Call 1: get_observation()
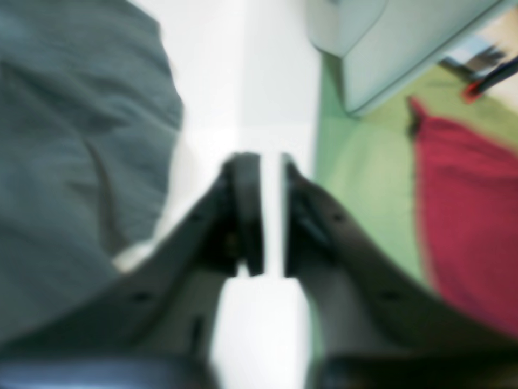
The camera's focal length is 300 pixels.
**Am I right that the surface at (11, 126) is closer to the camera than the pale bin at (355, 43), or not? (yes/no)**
Yes.

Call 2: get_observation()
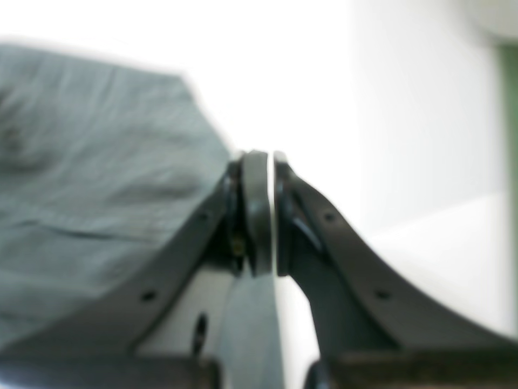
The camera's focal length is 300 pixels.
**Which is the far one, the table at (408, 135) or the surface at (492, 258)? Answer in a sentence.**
The table at (408, 135) is deeper.

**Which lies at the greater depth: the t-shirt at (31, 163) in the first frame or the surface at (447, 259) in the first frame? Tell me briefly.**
Looks like the surface at (447, 259) in the first frame.

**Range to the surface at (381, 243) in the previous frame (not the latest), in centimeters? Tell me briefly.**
37.5 cm, roughly.

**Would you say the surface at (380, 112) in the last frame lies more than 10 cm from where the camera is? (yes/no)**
Yes.

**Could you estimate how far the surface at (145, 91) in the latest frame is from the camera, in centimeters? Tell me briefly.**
Roughly 20.6 cm from the viewpoint.

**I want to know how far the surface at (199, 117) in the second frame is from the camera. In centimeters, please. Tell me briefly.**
Somewhere near 20.3 cm.

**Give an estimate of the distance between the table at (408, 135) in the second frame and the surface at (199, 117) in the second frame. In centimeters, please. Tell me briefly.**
Close to 14.9 cm.

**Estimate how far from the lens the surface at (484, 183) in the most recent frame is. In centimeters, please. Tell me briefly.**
Around 19.9 cm.

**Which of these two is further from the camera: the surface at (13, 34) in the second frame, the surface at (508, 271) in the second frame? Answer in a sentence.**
The surface at (13, 34) in the second frame is the farther one.

